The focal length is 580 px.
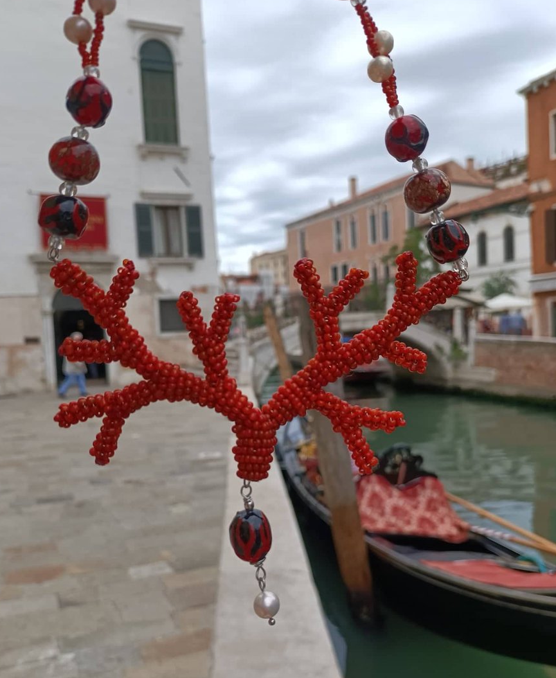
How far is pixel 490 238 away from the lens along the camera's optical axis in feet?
46.8

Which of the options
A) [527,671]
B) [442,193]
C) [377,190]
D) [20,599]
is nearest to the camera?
[442,193]

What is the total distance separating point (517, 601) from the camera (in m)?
2.59

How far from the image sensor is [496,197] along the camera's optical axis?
11.5m

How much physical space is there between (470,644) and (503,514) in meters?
2.83

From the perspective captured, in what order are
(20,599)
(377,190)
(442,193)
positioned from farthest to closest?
(20,599) > (377,190) > (442,193)

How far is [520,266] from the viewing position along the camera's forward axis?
1382cm

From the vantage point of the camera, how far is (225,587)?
2.08 meters

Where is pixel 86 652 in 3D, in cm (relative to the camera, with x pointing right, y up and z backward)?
(-69, -112, -206)

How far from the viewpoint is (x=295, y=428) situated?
5.78 metres

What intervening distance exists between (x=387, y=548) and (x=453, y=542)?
0.59 m

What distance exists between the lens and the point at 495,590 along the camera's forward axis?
8.67ft

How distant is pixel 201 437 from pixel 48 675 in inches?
153

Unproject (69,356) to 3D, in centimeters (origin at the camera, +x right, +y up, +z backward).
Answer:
(-24, -2, -66)

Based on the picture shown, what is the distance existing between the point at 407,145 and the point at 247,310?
909 cm

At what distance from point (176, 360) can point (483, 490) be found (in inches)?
170

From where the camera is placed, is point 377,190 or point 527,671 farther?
point 527,671

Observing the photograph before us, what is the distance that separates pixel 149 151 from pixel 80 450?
134 inches

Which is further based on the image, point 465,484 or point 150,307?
point 150,307

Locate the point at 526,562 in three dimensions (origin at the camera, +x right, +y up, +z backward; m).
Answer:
(1.35, -1.21, -3.13)

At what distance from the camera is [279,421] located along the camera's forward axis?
77 cm

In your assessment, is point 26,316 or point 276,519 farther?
point 26,316

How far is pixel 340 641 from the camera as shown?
3.30 m
